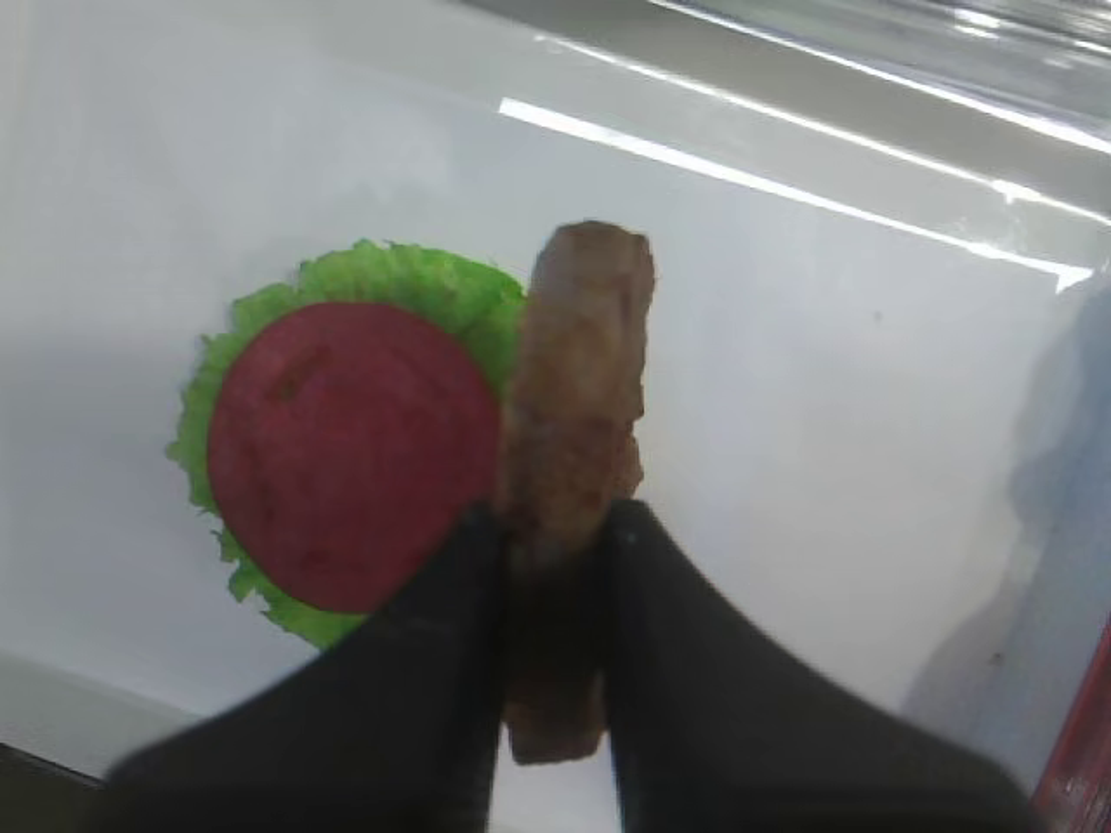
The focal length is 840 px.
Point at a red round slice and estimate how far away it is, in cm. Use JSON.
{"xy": [353, 432], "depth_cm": 21.7}
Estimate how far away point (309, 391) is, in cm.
21.7
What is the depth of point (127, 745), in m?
0.248
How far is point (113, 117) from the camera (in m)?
0.248
